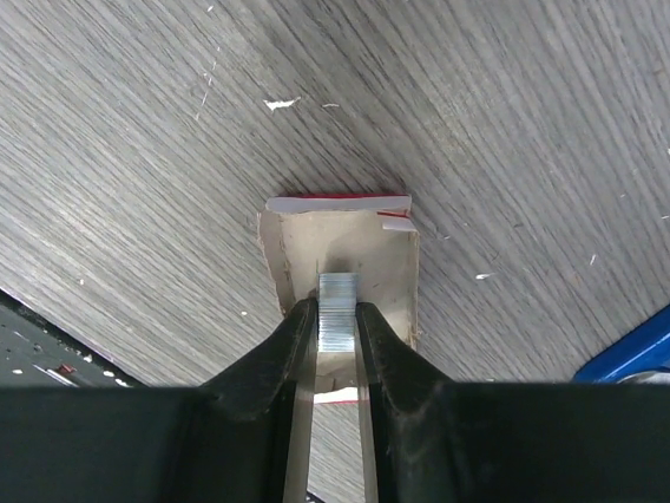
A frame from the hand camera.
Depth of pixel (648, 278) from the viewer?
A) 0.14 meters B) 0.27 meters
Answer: A)
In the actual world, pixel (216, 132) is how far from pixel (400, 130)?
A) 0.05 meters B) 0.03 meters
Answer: A)
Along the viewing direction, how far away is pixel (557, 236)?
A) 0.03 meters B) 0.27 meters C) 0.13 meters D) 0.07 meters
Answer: C)
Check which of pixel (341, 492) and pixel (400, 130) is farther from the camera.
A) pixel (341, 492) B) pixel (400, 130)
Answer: A)
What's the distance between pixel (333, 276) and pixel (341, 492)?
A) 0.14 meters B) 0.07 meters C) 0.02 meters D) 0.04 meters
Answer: A)
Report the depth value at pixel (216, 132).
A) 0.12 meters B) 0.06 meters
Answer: A)
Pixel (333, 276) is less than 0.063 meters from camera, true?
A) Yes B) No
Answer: B)
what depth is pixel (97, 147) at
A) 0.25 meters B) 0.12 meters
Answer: B)
